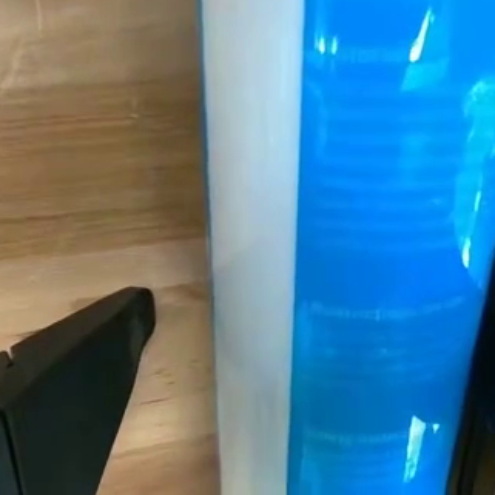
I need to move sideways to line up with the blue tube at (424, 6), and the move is 0.007m to the right.
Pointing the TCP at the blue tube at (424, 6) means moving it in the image up.
